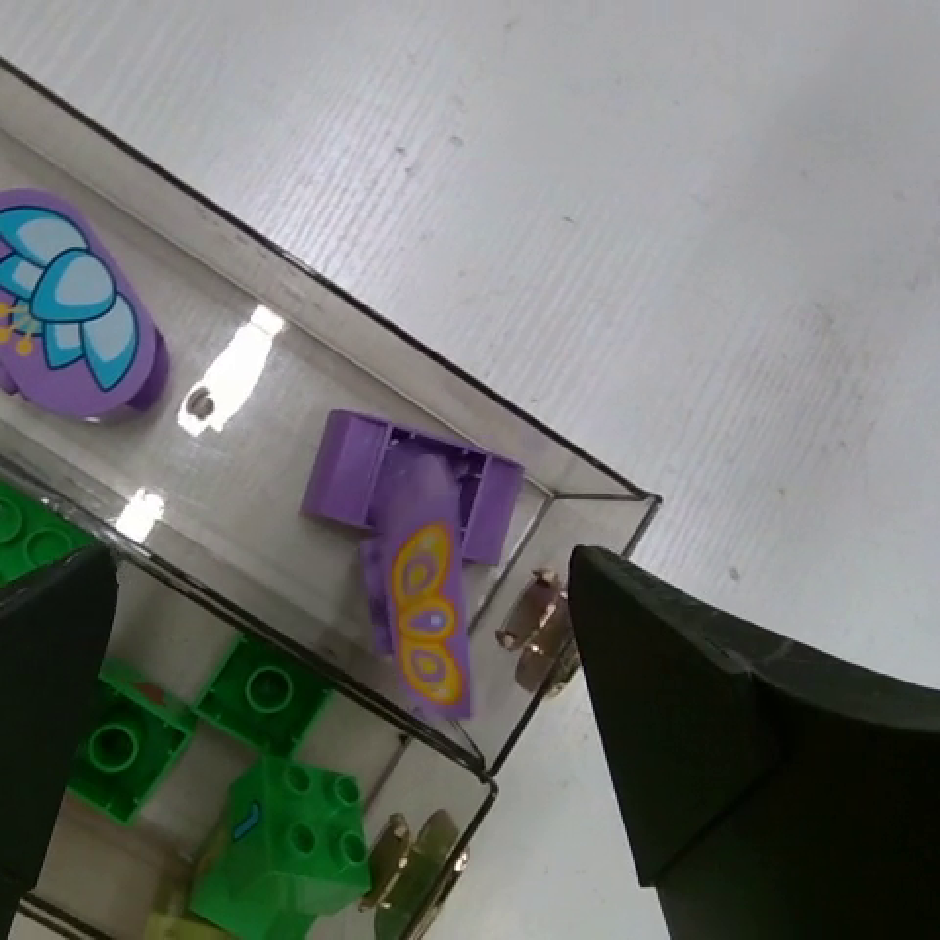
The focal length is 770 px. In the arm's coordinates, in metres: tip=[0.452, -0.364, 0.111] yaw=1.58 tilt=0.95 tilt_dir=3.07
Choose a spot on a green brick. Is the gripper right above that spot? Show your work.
Green brick: pixel (140, 733)
Going straight down, the gripper lands at: (315, 550)
Offset right in the picture ≈ -0.049 m
Offset up in the picture ≈ -0.050 m
Picture right, in the arm's axes = (cos(yaw), sin(yaw)) = (cos(1.58), sin(1.58)) = (-0.009, 1.000)
Picture up, in the arm's axes = (-sin(yaw), cos(yaw)) = (-1.000, -0.009)
Move = offset right * picture right + offset up * picture up = -0.049 * (-0.009, 1.000) + (-0.050) * (-1.000, -0.009) = (0.050, -0.049) m
Target = tip + move = (0.452, -0.364) + (0.050, -0.049) = (0.502, -0.413) m
Length of the move = sqrt(0.050^2 + (-0.049)^2) = 0.070 m
Lined up (within 0.02 m)? 0.070 >= 0.02, so no
